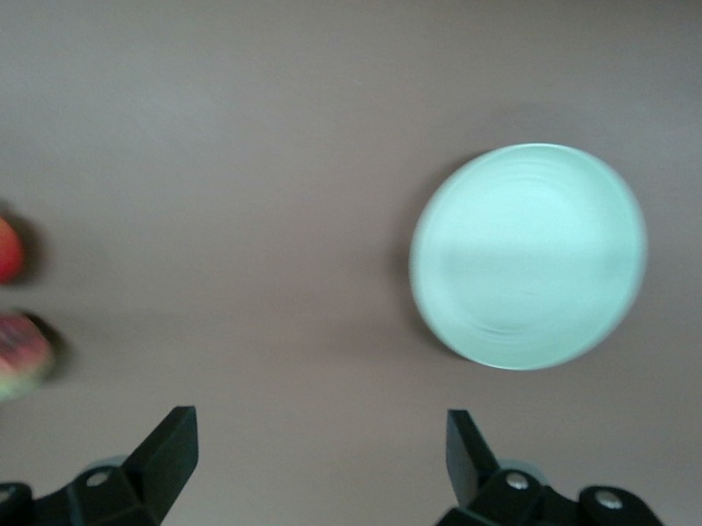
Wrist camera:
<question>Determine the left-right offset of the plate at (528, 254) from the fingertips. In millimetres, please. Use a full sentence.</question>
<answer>The sideways correction needed to align the end effector with the plate at (528, 254) is 191 mm right.</answer>
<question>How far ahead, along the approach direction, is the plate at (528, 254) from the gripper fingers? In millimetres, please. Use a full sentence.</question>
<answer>Measured along the approach axis, the fingertips are short of the plate at (528, 254) by 271 mm.</answer>
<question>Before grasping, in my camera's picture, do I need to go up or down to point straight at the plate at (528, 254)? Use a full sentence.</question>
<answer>To face the plate at (528, 254) head-on, the arm should shift in its camera frame up.</answer>
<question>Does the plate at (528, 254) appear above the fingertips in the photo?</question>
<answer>Yes.</answer>
